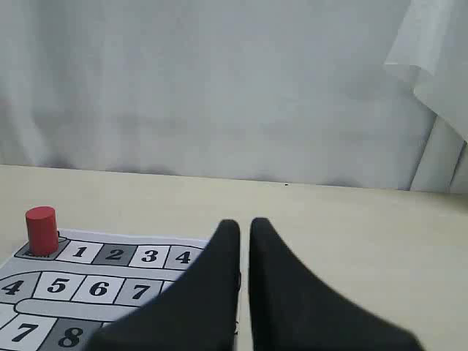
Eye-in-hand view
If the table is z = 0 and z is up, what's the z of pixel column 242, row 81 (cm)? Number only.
20.3
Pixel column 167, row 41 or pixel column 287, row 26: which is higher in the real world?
pixel column 287, row 26
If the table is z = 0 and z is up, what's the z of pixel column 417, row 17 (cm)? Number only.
33.2
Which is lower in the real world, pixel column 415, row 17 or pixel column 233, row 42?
pixel column 233, row 42
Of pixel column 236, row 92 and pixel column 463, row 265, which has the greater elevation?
pixel column 236, row 92
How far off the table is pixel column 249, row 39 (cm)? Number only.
27.9
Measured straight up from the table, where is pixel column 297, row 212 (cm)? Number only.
0.0
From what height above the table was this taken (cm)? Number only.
30.2
